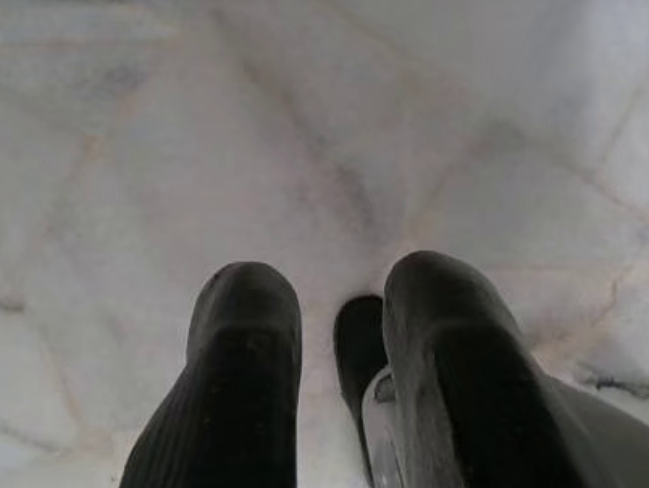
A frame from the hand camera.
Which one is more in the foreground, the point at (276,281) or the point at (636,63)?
point at (276,281)
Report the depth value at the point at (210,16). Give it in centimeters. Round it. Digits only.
65
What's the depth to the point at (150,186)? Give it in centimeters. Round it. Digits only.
65
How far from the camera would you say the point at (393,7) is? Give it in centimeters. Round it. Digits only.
64
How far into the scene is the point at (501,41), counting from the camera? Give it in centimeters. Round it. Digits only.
64
